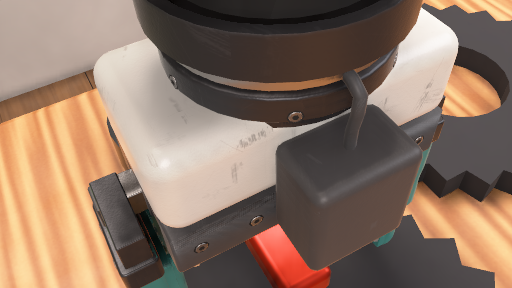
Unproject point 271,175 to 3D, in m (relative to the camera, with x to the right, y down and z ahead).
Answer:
(0.004, 0.008, 0.131)

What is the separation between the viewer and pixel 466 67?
0.374 metres

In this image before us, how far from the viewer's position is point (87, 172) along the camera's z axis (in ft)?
1.060

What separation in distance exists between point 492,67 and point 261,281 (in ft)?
0.771

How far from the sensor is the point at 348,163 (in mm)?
117

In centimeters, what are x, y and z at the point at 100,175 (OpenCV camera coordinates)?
(-10.2, 2.1, 32.1)

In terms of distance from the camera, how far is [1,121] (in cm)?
141.2

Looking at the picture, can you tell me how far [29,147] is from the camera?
0.340m

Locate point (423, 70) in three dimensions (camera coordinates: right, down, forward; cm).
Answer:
(4.6, -2.0, 13.4)

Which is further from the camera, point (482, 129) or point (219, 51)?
point (482, 129)

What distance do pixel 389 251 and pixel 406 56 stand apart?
15.2cm

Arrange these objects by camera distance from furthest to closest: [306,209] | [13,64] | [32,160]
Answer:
[13,64], [32,160], [306,209]

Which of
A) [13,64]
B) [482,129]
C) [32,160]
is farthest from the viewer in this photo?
[13,64]

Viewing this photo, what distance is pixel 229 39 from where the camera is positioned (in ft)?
0.306

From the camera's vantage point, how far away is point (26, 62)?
1.426 meters

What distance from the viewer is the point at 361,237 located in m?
0.134

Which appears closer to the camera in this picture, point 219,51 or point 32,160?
point 219,51

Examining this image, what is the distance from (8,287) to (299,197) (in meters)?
0.222

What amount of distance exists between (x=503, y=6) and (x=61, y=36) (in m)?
1.283

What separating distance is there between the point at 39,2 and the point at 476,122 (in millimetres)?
1303

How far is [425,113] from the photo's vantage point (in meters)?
0.156

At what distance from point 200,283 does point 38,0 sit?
1.296 metres
